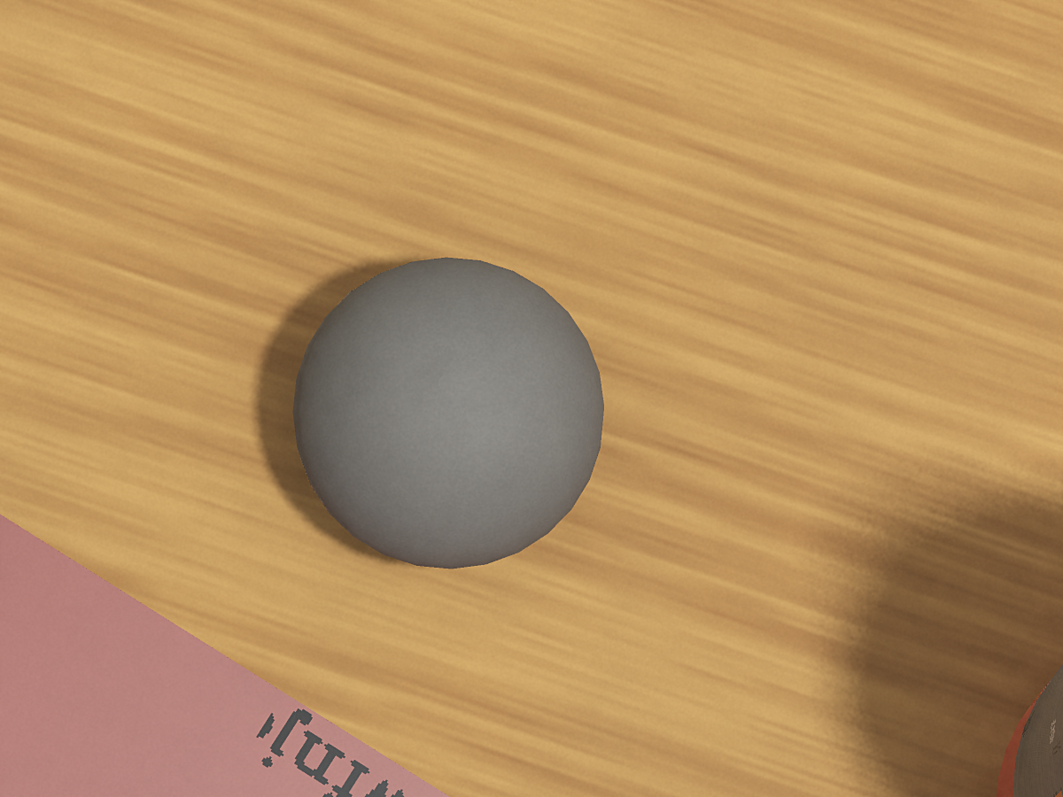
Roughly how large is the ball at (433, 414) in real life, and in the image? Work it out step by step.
True size ≈ 6.6 cm
Opposite edges: (295, 432), (602, 394)
Size in the image = sqrt((602 - 295)^2 + (432 - 394)^2) = 309 px
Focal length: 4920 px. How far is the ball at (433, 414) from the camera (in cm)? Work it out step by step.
Distance from the camera = focal length * true size / size in the image = 4920 * 6.6 / 309 = 105.1 cm
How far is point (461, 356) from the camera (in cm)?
102.4
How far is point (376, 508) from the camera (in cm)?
103.3
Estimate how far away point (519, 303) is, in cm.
103.7
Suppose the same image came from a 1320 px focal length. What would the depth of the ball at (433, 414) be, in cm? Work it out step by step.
Distance from the camera = focal length * true size / size in the image = 1320 * 6.6 / 309 = 28.2 cm
